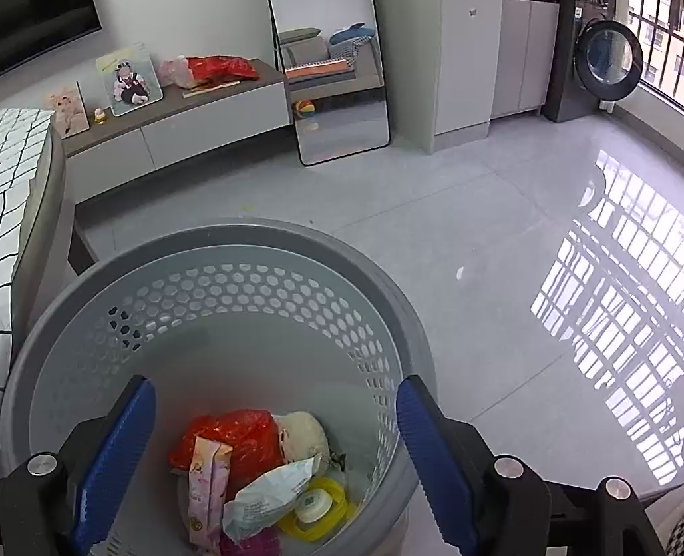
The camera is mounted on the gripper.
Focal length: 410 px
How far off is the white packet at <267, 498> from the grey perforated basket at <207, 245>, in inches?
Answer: 8.5 inches.
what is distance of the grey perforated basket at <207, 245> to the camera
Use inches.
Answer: 11.6 inches.
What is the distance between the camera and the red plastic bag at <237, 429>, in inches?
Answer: 14.6 inches.
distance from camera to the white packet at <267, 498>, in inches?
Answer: 12.0 inches.
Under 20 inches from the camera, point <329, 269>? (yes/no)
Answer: Yes.
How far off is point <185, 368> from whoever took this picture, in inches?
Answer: 13.9 inches.
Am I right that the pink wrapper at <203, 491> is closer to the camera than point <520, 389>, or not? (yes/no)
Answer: Yes.
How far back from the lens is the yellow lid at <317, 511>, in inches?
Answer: 13.6 inches.
